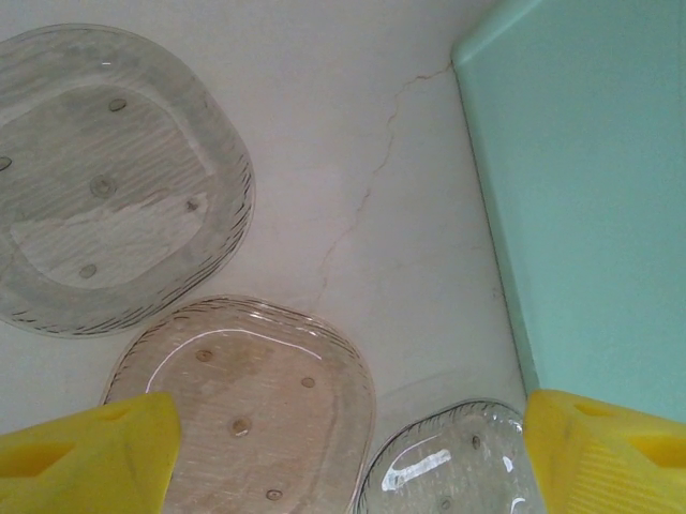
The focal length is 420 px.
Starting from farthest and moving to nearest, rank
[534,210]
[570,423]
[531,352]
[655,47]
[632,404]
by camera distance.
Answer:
[531,352] > [534,210] > [632,404] > [655,47] > [570,423]

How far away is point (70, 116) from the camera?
0.716ft

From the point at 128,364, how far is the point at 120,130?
12.6 centimetres

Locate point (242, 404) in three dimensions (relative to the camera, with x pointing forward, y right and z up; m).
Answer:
(0.239, -0.057, -0.084)

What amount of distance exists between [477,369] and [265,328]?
15.2 centimetres

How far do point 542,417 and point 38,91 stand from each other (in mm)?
264

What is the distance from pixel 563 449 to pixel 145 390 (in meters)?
0.21

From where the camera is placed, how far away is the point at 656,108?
0.18 m

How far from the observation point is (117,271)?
222 millimetres

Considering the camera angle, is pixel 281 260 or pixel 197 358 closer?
pixel 197 358

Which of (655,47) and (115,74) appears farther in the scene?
(115,74)

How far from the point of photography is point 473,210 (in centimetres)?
30.2

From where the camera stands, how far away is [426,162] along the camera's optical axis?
11.46 inches

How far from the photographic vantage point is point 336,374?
25.8 cm

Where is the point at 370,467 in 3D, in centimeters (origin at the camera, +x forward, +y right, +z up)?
(25.9, 1.7, -13.1)

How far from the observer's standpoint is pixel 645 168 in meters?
0.19

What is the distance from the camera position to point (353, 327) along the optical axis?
26.5 centimetres

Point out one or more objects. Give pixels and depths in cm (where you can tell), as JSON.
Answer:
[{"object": "grey plate", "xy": [107, 182], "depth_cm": 22.3}, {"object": "clear plate", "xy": [456, 465]}, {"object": "pinkish plate", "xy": [242, 407], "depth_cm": 23.9}]
